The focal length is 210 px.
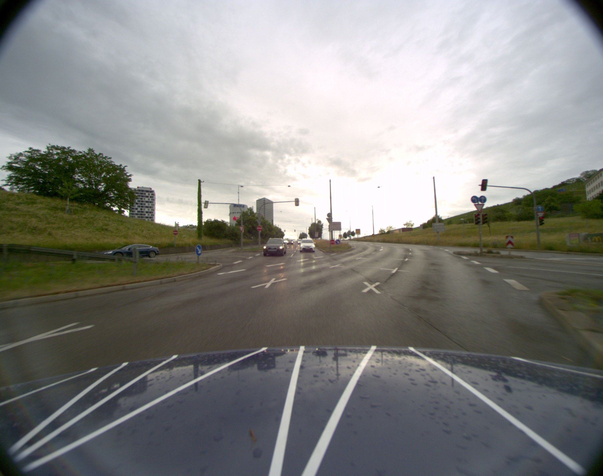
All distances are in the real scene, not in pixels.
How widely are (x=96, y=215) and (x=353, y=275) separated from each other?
34460 mm

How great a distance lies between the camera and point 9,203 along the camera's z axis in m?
22.3

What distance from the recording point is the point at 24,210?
2167 centimetres

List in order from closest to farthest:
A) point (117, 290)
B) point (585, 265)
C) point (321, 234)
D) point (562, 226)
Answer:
point (117, 290)
point (585, 265)
point (562, 226)
point (321, 234)

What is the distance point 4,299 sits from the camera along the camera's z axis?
551 centimetres

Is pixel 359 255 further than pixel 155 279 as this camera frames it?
Yes

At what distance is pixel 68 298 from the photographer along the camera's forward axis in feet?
19.3

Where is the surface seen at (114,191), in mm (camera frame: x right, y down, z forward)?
(-34075, -8810, 38415)

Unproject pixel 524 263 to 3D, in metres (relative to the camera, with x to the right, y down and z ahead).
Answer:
(13.73, 1.42, 13.12)

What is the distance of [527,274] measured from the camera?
30.4 ft

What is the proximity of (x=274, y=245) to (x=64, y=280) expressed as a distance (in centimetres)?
1290

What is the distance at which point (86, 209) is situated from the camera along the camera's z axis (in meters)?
29.2

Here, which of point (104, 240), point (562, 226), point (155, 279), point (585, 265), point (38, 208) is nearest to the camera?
point (155, 279)

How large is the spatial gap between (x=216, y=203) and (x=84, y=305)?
2212cm

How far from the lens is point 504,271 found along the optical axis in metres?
10.0

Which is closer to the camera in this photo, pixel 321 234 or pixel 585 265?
pixel 585 265

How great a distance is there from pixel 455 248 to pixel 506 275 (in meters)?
23.8

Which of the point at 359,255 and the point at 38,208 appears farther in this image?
the point at 38,208

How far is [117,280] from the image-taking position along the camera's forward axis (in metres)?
7.76

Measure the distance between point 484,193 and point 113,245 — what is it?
3517 centimetres

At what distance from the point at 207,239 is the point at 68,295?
103 ft

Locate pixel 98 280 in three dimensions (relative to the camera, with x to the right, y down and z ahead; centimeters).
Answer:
(-663, 130, 686)

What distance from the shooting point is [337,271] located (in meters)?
11.6
